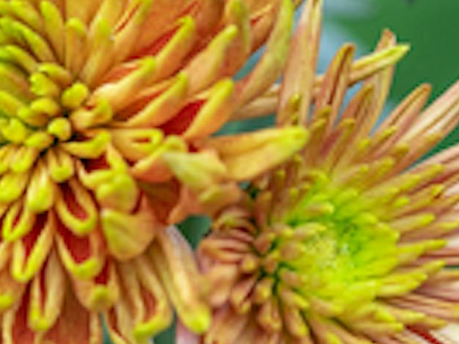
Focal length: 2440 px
1. Is the green flower core @ x=336, y=249 more than 1 in wide, edge to edge?
A: Yes
B: No
B
2. Please tell me the depth of the green flower core @ x=336, y=249 as seen from the camera.
A: 57 in
B: 8 in
C: 16 in
D: 30 in
B
